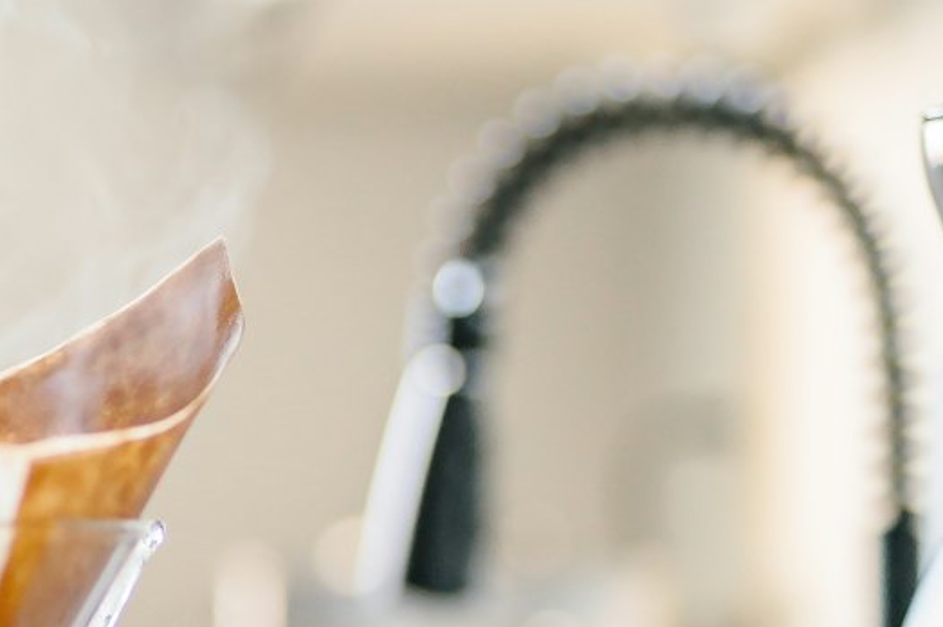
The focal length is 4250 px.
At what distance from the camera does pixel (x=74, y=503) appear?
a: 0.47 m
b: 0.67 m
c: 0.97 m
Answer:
c
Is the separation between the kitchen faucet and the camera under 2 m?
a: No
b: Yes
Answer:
b
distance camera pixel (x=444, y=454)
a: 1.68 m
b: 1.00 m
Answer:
a
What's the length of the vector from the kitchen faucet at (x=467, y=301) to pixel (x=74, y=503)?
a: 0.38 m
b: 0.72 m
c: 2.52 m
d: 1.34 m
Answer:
b
